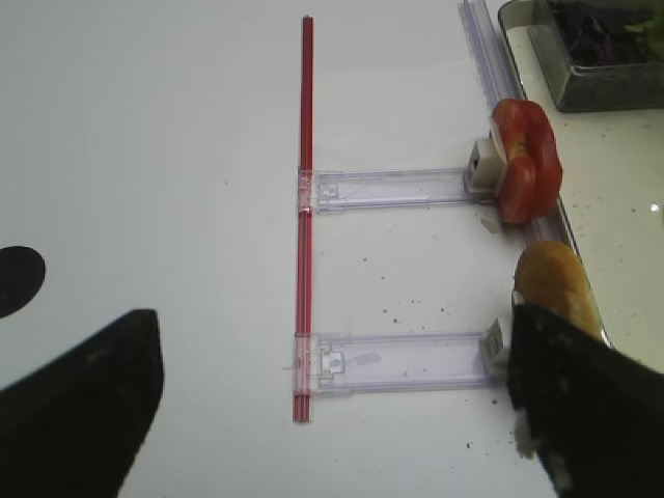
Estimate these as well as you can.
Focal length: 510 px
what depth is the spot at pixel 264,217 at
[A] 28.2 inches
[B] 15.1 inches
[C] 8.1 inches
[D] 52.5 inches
B
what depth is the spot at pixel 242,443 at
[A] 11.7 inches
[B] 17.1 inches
A
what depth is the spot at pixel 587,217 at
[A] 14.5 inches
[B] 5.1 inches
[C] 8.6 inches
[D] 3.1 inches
A
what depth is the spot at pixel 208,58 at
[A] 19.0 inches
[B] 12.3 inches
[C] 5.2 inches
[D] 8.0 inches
A
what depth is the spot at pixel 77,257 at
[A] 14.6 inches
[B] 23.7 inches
A
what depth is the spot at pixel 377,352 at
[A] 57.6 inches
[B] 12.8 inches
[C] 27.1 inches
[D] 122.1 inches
B
